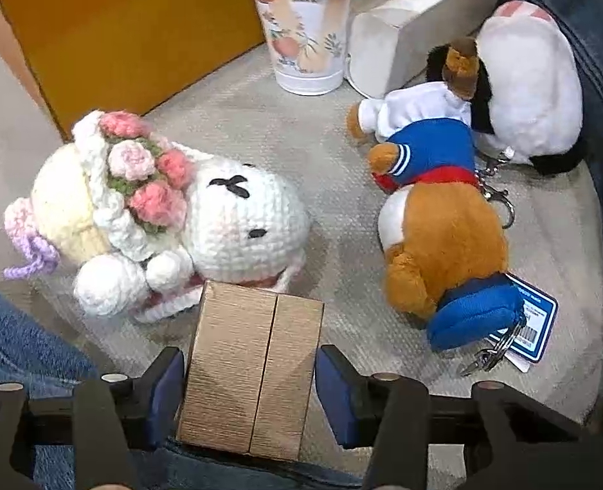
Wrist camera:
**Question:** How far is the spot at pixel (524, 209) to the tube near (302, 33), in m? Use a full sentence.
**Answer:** The vector from the spot at pixel (524, 209) to the tube near (302, 33) has a length of 0.159 m.

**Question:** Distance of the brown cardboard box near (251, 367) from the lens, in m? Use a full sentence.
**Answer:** Measured from the camera, the brown cardboard box near (251, 367) is 0.140 m away.

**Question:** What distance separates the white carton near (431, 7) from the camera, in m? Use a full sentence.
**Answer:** The white carton near (431, 7) is at a depth of 0.230 m.

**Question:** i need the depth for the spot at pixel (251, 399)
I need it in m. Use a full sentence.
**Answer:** The spot at pixel (251, 399) sits 0.137 m from the camera.

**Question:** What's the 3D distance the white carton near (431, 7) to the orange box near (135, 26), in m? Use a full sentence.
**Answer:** The real-world distance between the white carton near (431, 7) and the orange box near (135, 26) is approximately 0.154 m.

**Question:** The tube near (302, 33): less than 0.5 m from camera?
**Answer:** Yes

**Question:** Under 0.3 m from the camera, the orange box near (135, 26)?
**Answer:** Yes

